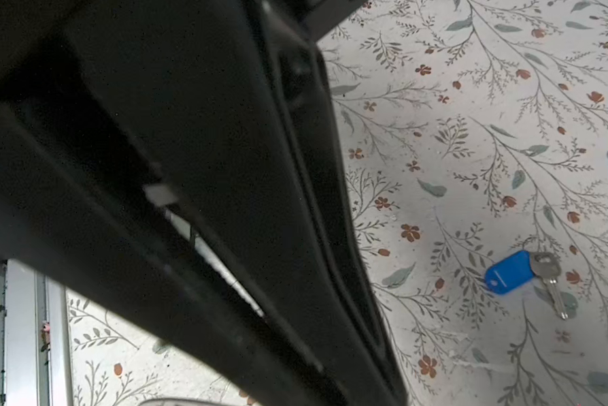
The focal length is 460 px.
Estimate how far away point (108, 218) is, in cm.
6.4
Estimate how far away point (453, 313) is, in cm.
34.3
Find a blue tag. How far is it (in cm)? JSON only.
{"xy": [509, 272], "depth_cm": 35.8}
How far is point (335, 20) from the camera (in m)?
0.109
